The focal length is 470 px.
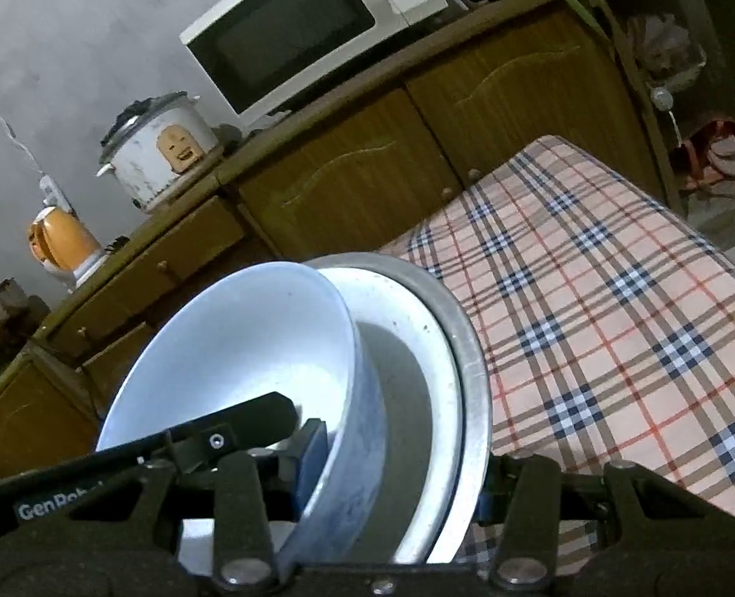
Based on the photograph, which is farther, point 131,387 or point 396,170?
point 396,170

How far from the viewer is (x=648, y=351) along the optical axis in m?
0.33

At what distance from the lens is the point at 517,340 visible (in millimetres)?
440

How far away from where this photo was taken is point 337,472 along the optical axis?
0.10 m

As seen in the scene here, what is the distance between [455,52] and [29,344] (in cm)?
131.9

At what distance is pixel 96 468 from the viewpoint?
11.3 cm

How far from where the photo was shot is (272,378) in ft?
0.58

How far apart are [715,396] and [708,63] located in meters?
1.38

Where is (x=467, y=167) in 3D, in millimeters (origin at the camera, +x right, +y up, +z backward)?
(182, 240, -831)

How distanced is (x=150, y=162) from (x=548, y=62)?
883 millimetres

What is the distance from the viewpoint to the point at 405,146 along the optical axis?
0.82m

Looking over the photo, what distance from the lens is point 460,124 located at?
791 mm

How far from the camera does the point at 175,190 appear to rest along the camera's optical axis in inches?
41.25

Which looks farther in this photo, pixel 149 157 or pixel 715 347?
pixel 149 157

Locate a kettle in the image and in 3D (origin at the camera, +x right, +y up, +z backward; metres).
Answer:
[65,244], at (-0.832, 0.157, -1.105)

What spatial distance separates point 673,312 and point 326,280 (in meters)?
0.34

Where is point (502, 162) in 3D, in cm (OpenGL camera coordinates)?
(24.6, 25.2, -81.9)

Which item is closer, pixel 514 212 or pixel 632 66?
pixel 514 212
